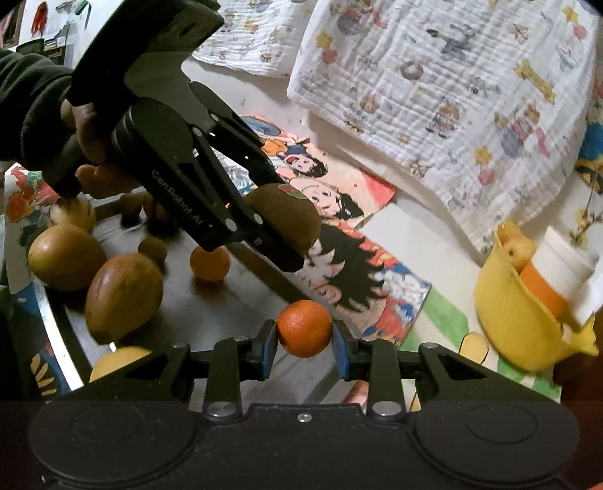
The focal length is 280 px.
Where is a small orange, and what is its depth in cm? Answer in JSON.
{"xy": [304, 327], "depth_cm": 14.4}
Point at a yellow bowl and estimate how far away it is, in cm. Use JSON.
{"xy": [520, 327], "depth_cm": 23.1}
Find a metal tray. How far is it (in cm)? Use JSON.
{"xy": [199, 315], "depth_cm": 21.2}
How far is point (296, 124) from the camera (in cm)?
53.0
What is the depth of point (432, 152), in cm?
37.3
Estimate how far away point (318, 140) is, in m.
0.508
